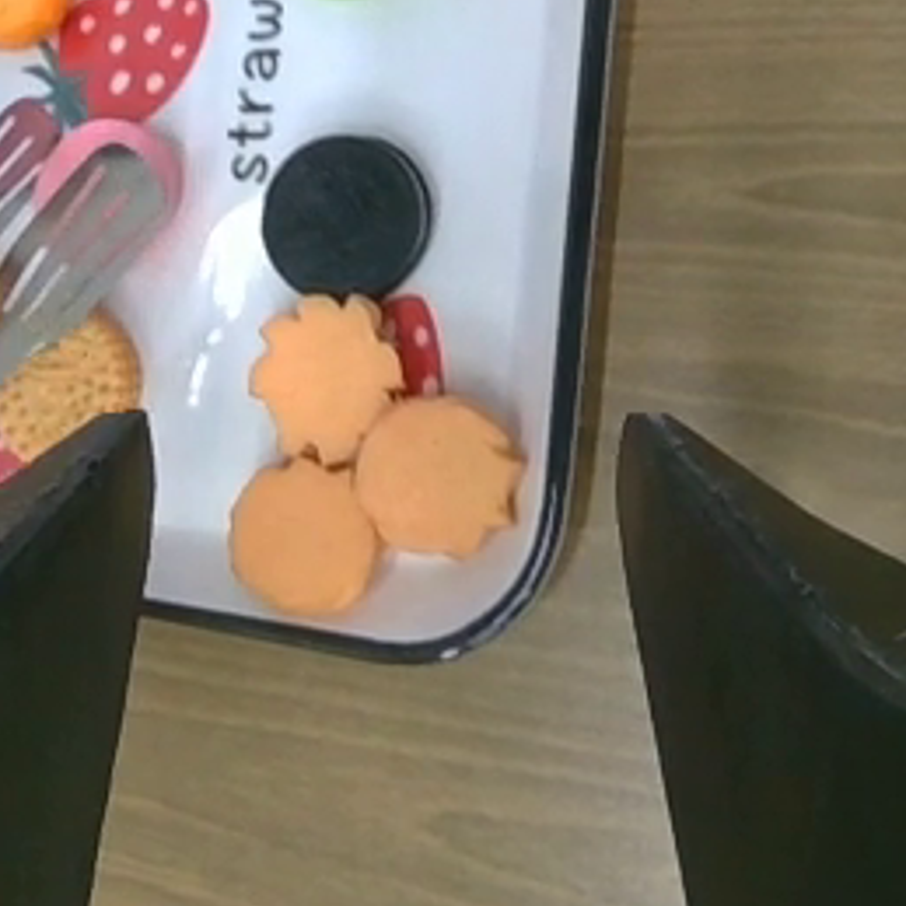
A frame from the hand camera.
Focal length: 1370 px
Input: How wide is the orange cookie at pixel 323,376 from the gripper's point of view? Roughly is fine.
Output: 4 cm.
